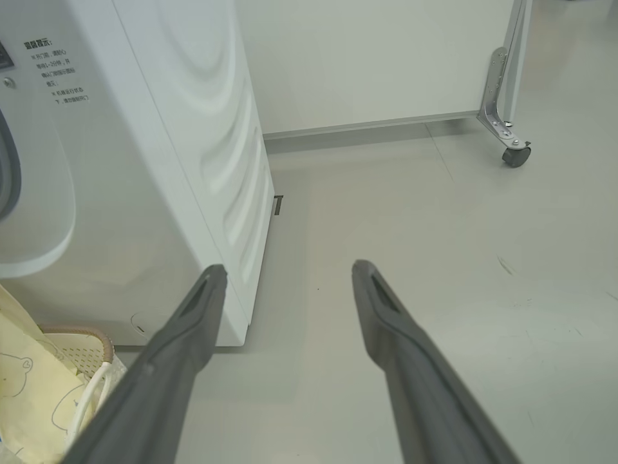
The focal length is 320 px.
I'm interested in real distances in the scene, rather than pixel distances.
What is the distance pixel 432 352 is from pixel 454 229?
655mm

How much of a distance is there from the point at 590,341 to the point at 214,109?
2.072 ft

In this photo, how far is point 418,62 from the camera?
2.620ft

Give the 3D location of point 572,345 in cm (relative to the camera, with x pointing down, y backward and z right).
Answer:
(16.6, -48.3, 38.6)

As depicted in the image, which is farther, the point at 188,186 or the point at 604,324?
the point at 604,324

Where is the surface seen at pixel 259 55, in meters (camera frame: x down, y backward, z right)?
(-0.432, -0.775, -0.121)

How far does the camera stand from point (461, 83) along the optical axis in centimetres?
83.6

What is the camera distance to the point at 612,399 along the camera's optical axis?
1.392 feet

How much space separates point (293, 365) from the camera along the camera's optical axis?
1.645 feet

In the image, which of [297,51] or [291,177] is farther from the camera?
[291,177]

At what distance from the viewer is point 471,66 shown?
809mm

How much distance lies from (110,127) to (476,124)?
3.293 ft

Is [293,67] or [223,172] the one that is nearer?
[223,172]

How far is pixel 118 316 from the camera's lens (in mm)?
449

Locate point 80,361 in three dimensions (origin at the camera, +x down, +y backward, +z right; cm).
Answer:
(20.0, -47.0, -35.3)

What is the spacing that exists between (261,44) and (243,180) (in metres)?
0.429

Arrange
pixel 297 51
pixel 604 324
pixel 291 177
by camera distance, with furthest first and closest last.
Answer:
pixel 291 177 > pixel 297 51 > pixel 604 324

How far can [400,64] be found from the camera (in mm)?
801

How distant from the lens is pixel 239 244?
1.617 feet

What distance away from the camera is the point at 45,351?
1.336ft

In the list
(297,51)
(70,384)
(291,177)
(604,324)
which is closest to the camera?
(70,384)

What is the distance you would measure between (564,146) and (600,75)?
55.9 centimetres

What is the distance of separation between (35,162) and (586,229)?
87.4 cm
